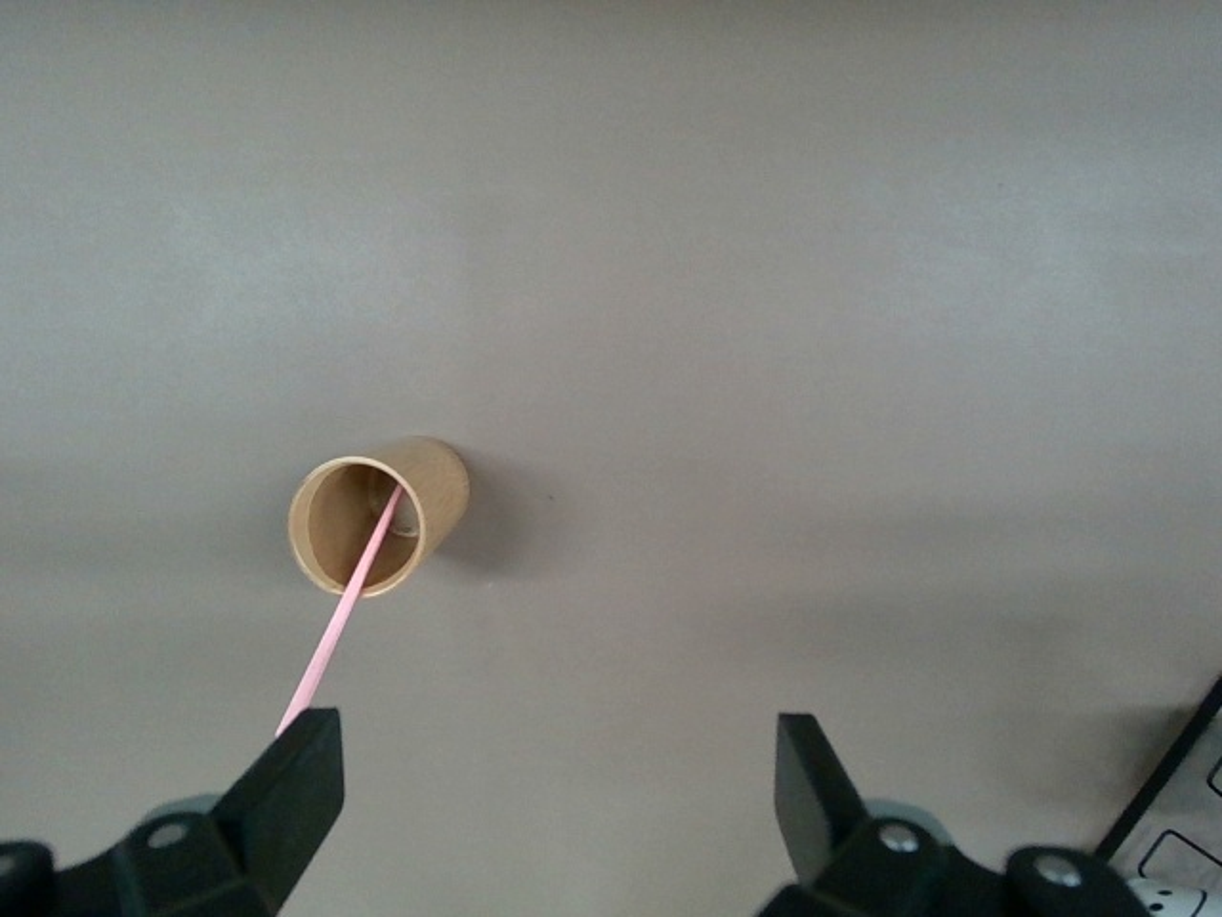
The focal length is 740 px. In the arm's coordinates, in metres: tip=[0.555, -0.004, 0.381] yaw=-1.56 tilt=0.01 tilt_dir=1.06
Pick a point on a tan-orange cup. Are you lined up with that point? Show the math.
Tan-orange cup: pixel (340, 497)
Where the gripper would land: (602, 487)
Offset right in the picture ≈ -0.165 m
Offset up in the picture ≈ 0.006 m
Picture right, in the arm's axes = (cos(yaw), sin(yaw)) = (cos(-1.56), sin(-1.56)) = (0.011, -1.000)
Picture up, in the arm's axes = (-sin(yaw), cos(yaw)) = (1.000, 0.011)
Move = offset right × picture right + offset up × picture up = -0.165 × (0.011, -1.000) + 0.006 × (1.000, 0.011) = (0.004, 0.165) m
Goal = tip + move = (0.555, -0.004) + (0.004, 0.165) = (0.559, 0.161) m
Distance to move = √(0.004² + 0.165²) = 0.165 m
Lined up (within 0.02 m)? 0.165 ≥ 0.02, so no
